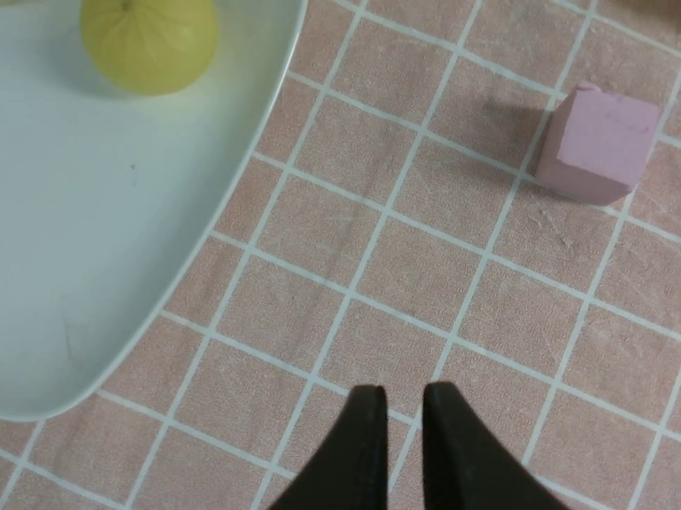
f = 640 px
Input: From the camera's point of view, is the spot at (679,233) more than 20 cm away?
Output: yes
